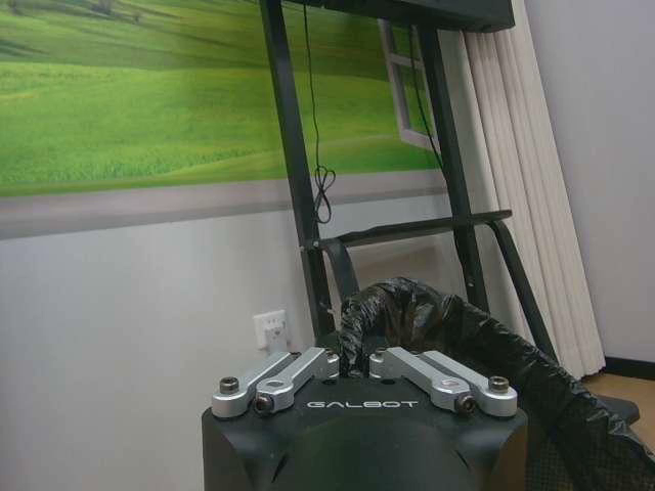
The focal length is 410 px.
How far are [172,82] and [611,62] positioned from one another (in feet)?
4.220

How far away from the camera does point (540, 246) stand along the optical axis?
50.60 inches

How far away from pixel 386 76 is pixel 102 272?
98.3 centimetres

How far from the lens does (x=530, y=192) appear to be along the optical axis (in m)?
1.291

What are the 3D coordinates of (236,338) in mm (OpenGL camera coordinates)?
(-224, -210, -974)

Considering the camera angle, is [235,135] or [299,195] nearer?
[299,195]

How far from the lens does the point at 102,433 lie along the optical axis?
831 mm

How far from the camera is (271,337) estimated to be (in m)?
0.988

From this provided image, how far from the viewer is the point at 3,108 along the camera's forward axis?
814 mm

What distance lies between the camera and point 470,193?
1.283 meters

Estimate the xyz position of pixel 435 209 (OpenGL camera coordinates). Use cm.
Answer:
(34.1, 13.7, -129.7)

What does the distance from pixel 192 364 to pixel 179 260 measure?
24.3 centimetres

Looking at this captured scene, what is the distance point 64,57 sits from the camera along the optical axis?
2.862 ft

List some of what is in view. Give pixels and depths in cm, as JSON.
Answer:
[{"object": "bin", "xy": [481, 343], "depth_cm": 29.4}]

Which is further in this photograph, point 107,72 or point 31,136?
point 107,72

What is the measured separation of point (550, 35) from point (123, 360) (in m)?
1.619

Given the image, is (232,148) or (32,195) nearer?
(32,195)

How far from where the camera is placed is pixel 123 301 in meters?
0.874
